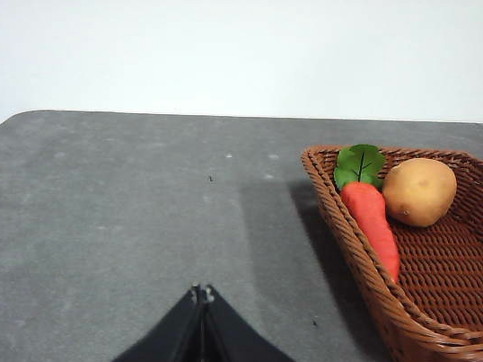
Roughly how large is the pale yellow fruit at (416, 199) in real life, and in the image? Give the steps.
Physical size ≈ 6.9 cm
Edges: (410, 225), (426, 159)
Size in the image = √((426 − 410)² + (225 − 159)²) = 68 px
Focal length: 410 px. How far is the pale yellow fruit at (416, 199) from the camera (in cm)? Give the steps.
Depth = focal length × physical size / size in the image = 410 × 6.9 / 68 = 41.6 cm
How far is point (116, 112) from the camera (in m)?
0.75
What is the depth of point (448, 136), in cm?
71.1
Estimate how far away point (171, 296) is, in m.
0.33
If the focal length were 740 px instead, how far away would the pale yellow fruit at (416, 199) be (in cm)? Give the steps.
Depth = focal length × physical size / size in the image = 740 × 6.9 / 68 = 75.1 cm
